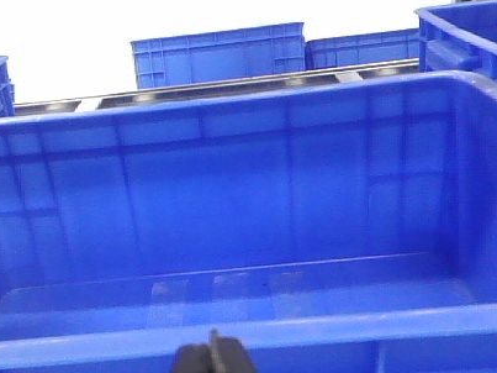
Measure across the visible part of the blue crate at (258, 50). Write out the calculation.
Actual size: about 39.9 cm
Edge pixels: (135, 65), (303, 46)
Apparent size = sqrt((303 - 135)^2 + (65 - 46)^2) = 169 px
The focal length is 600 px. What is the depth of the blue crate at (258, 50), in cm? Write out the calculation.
Depth = focal length * actual size / apparent size = 600 * 39.9 / 169 = 141.7 cm
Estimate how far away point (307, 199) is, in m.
0.511
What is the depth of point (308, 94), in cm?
47.4
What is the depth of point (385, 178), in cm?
50.1
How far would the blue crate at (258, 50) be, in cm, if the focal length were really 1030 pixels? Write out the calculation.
Depth = focal length * actual size / apparent size = 1030 * 39.9 / 169 = 243.2 cm
